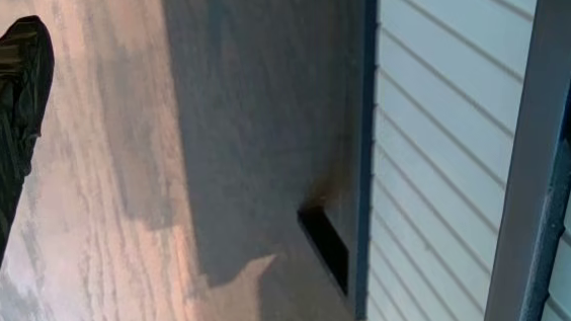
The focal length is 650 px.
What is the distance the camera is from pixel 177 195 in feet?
1.491

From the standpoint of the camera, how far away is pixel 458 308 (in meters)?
0.276

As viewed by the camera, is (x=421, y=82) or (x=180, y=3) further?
(x=180, y=3)

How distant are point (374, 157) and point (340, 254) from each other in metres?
0.149

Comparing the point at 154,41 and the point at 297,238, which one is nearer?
the point at 154,41

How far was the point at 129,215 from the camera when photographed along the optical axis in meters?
0.448

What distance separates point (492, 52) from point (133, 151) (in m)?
0.272

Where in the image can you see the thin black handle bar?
(559, 78)

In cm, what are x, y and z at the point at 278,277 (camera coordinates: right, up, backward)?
(-0.7, -9.3, -53.4)

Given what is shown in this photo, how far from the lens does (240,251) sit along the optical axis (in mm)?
502

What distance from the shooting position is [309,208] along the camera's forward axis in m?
0.504

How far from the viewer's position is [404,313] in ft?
1.125

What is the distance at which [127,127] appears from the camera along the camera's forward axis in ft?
1.345

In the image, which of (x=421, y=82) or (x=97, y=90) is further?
(x=97, y=90)

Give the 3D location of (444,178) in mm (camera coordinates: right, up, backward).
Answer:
(62, -7, -264)

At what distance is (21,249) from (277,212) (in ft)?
0.599

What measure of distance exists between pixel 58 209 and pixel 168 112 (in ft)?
0.321

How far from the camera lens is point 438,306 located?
29.9 cm
